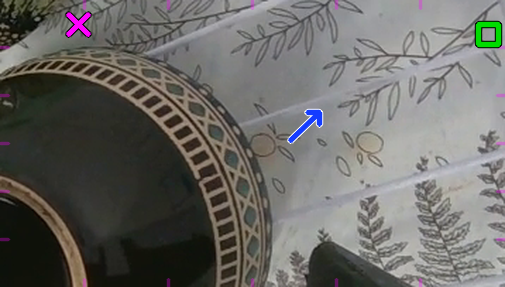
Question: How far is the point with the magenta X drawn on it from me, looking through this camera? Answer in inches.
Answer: 8.5 inches.

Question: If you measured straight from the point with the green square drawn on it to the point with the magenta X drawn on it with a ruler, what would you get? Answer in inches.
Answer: 5.2 inches.

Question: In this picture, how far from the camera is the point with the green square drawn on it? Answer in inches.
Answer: 7.6 inches.

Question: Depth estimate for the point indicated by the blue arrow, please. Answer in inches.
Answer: 8.0 inches.

